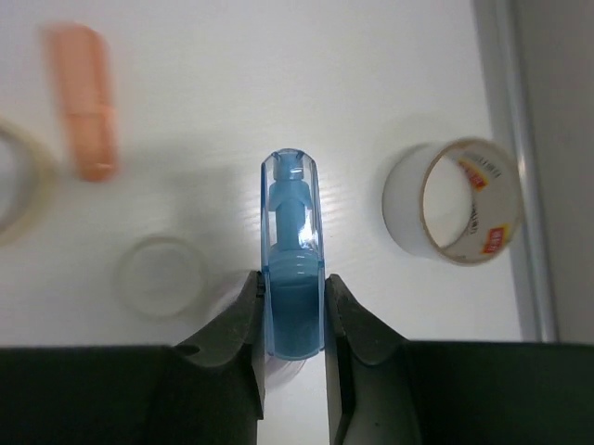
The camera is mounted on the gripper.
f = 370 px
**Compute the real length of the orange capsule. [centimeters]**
About 9.6 cm.

